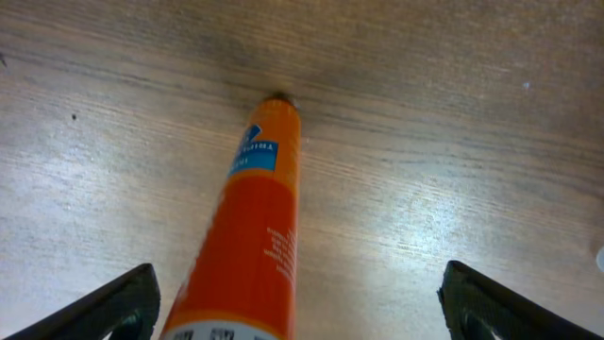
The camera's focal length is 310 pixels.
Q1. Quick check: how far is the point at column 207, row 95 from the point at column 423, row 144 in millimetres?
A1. 123 mm

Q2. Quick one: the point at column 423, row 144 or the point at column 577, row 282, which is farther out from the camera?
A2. the point at column 577, row 282

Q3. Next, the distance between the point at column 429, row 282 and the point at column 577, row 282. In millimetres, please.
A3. 111 mm

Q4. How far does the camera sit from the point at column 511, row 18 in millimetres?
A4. 143 mm

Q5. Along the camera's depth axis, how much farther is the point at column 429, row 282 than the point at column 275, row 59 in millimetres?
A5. 80 mm

